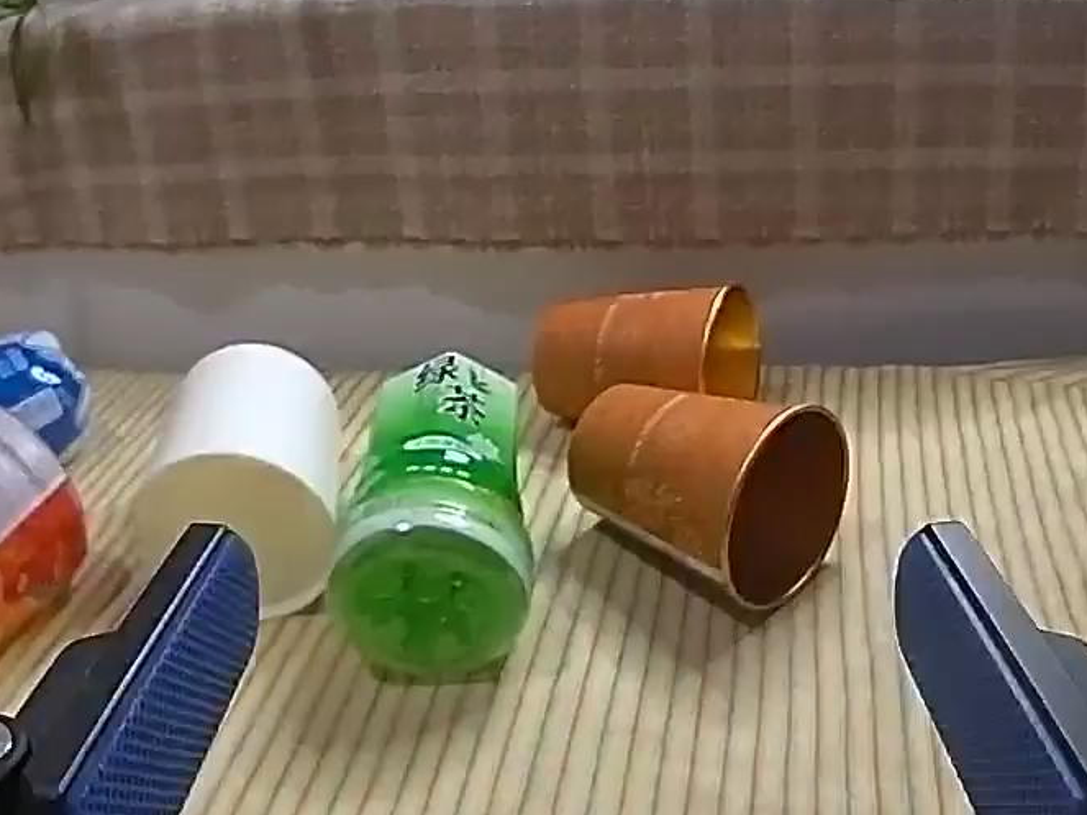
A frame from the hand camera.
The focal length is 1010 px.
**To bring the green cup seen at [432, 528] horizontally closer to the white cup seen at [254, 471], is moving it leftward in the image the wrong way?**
no

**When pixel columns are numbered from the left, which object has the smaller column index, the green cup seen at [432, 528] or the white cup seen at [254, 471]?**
the white cup

